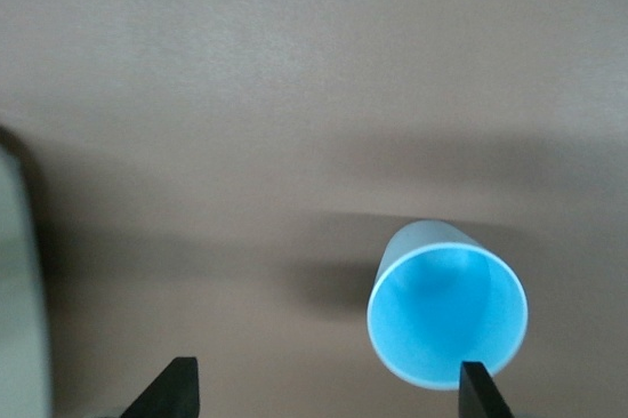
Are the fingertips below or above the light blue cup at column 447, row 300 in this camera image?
The fingertips appear below the light blue cup at column 447, row 300 in the camera image.

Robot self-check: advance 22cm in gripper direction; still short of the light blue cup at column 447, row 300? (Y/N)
N

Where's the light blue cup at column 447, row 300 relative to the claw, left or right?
Right, that's it.

